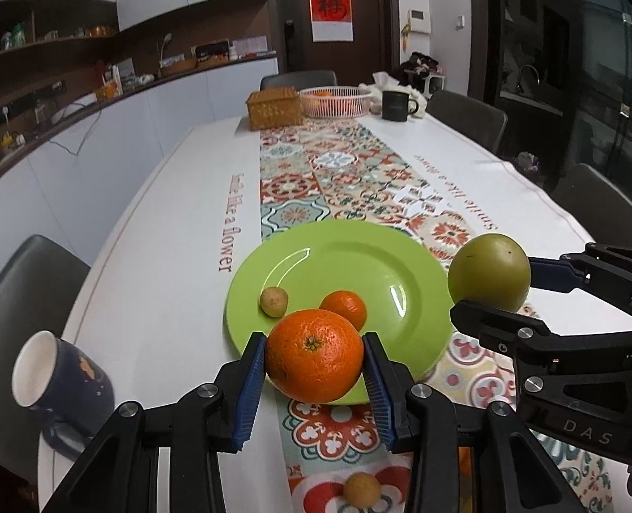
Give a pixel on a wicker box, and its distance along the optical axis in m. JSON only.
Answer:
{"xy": [274, 108], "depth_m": 0.710}

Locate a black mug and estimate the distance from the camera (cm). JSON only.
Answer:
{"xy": [395, 105], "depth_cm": 73.1}

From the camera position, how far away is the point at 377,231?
1.049ft

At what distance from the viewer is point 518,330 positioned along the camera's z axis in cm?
8.9

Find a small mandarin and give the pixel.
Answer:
(344, 307)

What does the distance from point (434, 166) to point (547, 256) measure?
29.1 centimetres

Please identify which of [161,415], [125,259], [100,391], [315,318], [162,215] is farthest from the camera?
[162,215]

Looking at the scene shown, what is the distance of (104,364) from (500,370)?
0.405 m

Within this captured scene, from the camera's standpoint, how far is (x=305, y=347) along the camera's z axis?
0.091m

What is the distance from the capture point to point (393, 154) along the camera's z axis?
0.554 metres

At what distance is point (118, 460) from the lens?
3.9 centimetres

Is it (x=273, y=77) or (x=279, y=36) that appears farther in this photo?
(x=279, y=36)

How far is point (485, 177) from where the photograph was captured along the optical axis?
1.564ft

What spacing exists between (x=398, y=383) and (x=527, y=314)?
0.264m

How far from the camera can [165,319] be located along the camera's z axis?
0.266 meters

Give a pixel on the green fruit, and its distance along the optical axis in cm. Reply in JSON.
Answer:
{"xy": [489, 273], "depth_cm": 11.3}

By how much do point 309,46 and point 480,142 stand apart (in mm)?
1818

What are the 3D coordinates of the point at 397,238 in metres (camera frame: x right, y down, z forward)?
(0.094, -0.022, 0.308)

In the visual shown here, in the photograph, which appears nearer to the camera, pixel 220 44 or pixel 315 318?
pixel 315 318

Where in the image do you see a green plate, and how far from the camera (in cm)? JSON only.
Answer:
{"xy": [361, 260], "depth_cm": 30.3}

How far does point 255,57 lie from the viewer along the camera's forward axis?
1415 mm

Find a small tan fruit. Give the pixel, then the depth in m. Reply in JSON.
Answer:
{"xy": [274, 302], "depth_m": 0.242}

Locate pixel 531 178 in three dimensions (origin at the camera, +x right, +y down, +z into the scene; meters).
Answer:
(1.708, -0.644, 1.634)
